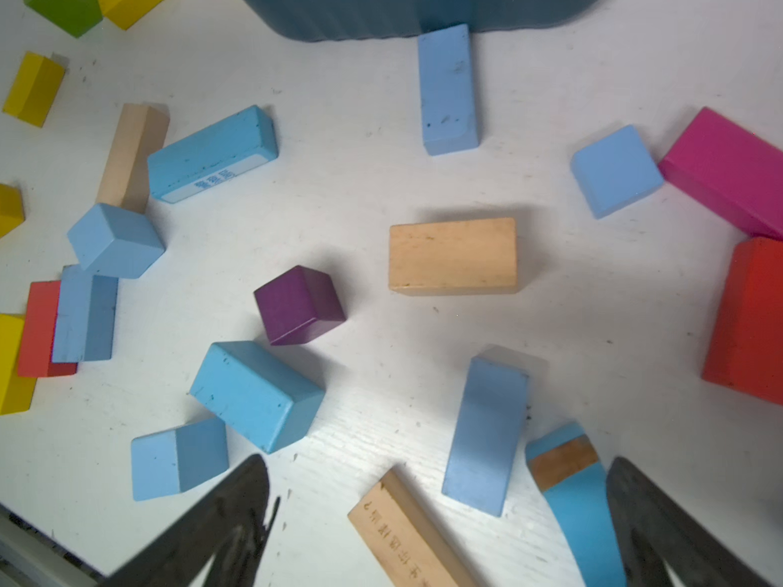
What distance separates the oblong blue block at (486,433) from the notched blue block at (573,496)?
Options: 9.3 cm | 4.2 cm | 13.8 cm | 6.3 cm

4.2 cm

In this image, is the oblong blue block at (486,433) narrower than 5 cm?
Options: Yes | No

Yes

